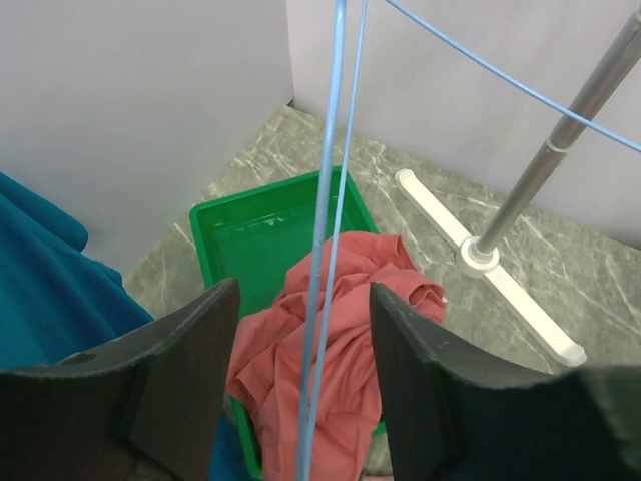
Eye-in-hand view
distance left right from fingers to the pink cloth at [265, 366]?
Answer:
5.6 cm left
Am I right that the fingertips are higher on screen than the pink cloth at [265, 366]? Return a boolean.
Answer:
true
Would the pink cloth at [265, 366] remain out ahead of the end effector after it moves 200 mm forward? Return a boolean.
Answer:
false
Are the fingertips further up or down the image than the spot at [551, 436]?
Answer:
up
